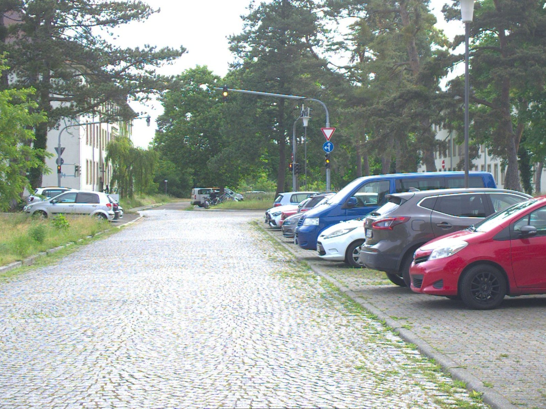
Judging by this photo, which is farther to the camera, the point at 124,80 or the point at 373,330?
the point at 124,80

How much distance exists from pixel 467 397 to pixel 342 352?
86.1 inches

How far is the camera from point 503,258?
49.2ft

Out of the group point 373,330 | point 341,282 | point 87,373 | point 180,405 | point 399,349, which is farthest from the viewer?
point 341,282

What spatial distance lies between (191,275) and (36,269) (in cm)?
462

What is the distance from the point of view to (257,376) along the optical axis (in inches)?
372

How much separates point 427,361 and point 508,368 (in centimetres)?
91

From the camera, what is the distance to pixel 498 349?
38.2 ft

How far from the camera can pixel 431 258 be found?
15544 millimetres

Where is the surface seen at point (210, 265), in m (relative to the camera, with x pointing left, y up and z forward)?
(1.26, -1.23, 23.66)

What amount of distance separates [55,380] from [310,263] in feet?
56.3

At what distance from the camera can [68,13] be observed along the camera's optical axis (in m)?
64.0

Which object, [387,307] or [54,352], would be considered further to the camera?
[387,307]

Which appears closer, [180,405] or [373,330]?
[180,405]

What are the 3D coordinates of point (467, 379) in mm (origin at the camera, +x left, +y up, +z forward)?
(-1630, -1464, 9813)

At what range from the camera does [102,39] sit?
2783 inches

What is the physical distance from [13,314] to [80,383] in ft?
18.3

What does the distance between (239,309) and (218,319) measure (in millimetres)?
1182

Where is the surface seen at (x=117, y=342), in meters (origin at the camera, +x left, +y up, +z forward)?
(1.54, -1.35, 11.54)

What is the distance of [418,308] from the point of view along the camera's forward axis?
15747 millimetres

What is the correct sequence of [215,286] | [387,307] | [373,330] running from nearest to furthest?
[373,330] → [387,307] → [215,286]

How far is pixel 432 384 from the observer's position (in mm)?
9607

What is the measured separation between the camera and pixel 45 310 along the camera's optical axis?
15.0m
